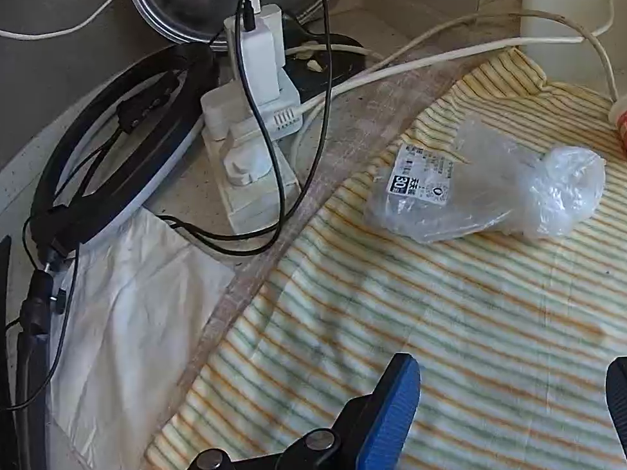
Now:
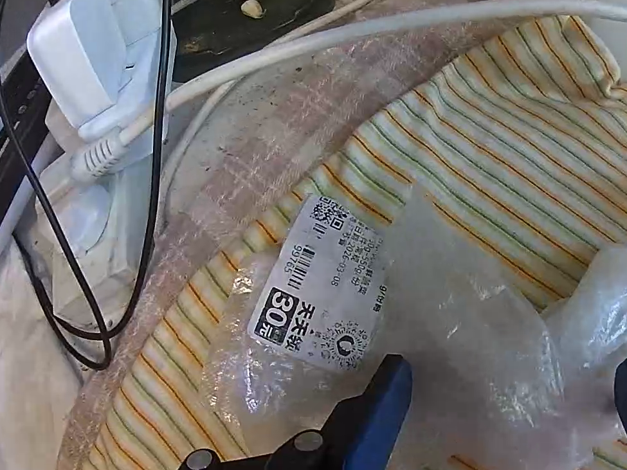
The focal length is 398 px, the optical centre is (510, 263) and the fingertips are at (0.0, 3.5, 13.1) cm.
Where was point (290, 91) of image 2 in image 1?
[366, 106]
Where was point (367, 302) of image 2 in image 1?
[443, 176]
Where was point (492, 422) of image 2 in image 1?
[525, 196]
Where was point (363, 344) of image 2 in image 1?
[446, 191]
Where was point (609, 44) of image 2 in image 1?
[537, 61]
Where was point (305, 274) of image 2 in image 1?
[410, 169]
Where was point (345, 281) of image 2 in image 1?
[430, 169]
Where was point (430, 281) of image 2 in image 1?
[478, 152]
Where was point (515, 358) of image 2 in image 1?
[531, 169]
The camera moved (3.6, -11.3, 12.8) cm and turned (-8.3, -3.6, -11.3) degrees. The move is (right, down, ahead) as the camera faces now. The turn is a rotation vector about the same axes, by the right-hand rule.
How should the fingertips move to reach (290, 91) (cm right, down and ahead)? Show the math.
Same point in image 1: (366, 106)
Lens distortion: too large to triangulate
Depth by eye ≈ 15.8 cm
Right of the camera ≈ -10.6 cm
Down from the camera ≈ -8.3 cm
From the fingertips = (right, down, depth) - fingertips = (-10.6, -8.3, 15.8) - (0.0, 3.5, 13.1) = (-10.6, -11.8, 2.7) cm
Would the fingertips close on that exact spot? no
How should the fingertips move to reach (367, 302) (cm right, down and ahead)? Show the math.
Same point in image 1: (443, 176)
Lens distortion: small
With the camera's turn undone = (443, 176) rotated by (8.3, 3.6, 11.3) degrees = (491, 105)
Disparity in y = 105 - 302 = -197 px
Pixels from centre = 105 - 263 = -158 px
Depth = (focal length · move down - pixels from centre · move ahead) / disparity = (398 · (-11.3) - (-158) · 12.8) / (-197) = (-4497.4 - (-2022.4)) / (-197) = -2475 / (-197) = 12.6 cm
Right of the camera ≈ -4.7 cm
Down from the camera ≈ 1.3 cm
From the fingertips = (right, down, depth) - fingertips = (-4.7, 1.3, 12.6) - (0.0, 3.5, 13.1) = (-4.7, -2.2, -0.5) cm
Would the fingertips close on that exact spot? no
